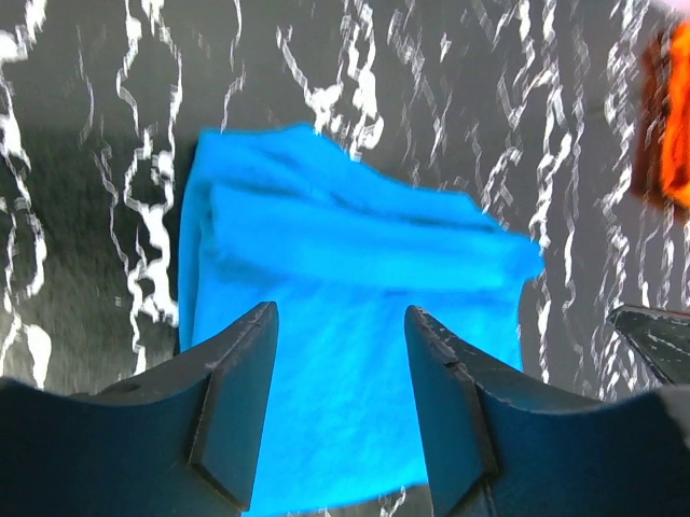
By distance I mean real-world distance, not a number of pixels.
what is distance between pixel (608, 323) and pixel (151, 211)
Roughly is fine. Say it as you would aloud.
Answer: forty-three centimetres
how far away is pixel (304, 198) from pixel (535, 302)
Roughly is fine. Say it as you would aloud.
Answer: twenty-five centimetres
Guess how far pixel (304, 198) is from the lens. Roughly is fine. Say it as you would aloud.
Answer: twenty-three centimetres
